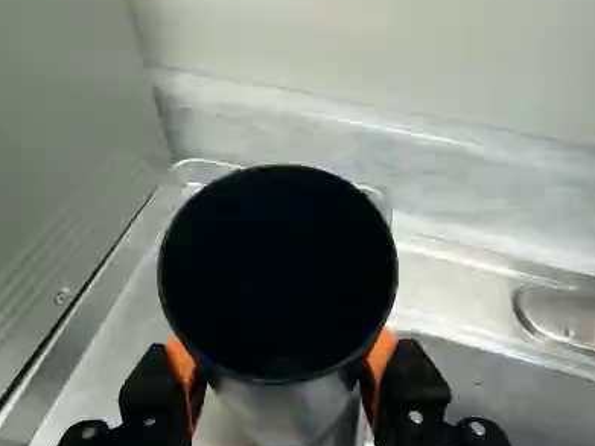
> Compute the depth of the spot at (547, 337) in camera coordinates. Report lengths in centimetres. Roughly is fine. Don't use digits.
Thirty centimetres.
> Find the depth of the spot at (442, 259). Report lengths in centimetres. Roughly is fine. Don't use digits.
Thirty-six centimetres.
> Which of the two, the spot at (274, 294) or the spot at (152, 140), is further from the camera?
The spot at (152, 140).
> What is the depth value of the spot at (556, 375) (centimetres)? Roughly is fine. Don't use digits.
Twenty-nine centimetres.
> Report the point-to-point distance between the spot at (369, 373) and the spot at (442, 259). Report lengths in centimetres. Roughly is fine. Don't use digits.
Twenty-four centimetres.
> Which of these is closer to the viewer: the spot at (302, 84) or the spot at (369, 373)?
The spot at (369, 373).
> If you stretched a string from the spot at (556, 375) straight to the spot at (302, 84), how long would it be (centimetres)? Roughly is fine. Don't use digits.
Thirty-three centimetres.
